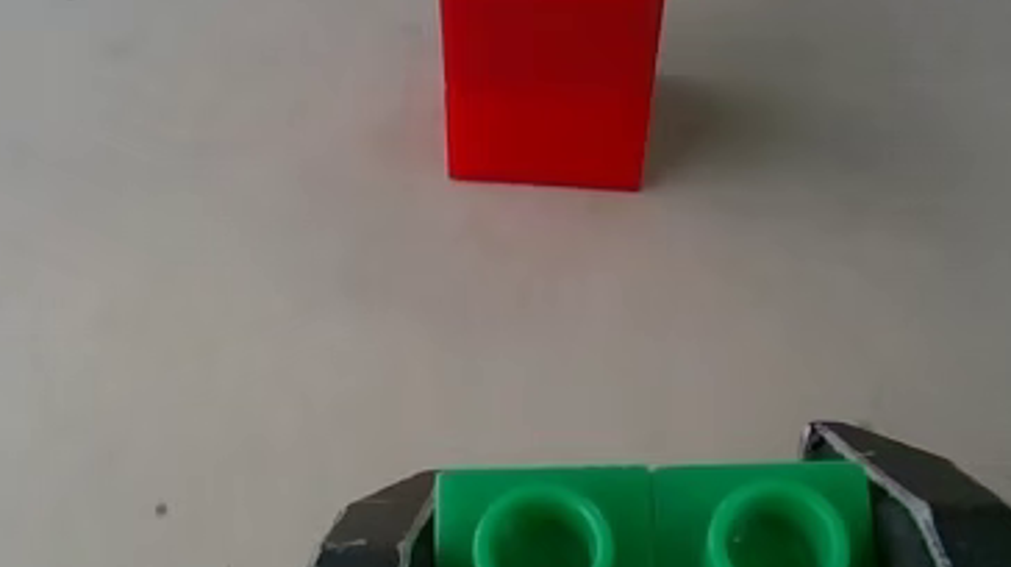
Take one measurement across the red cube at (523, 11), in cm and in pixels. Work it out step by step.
True size ≈ 3.0 cm
Endpoints: (443, 6), (660, 21)
Size in pixels = √((660 - 443)² + (21 - 6)²) = 218 px
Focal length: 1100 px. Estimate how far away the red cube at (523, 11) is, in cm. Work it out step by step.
Depth = focal length · true size / size in pixels = 1100 · 3.0 / 218 = 15.1 cm
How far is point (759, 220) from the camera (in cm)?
17.1
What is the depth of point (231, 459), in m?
0.149
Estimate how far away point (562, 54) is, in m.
0.157
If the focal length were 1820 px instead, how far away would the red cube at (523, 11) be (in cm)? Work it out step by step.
Depth = focal length · true size / size in pixels = 1820 · 3.0 / 218 = 25.0 cm
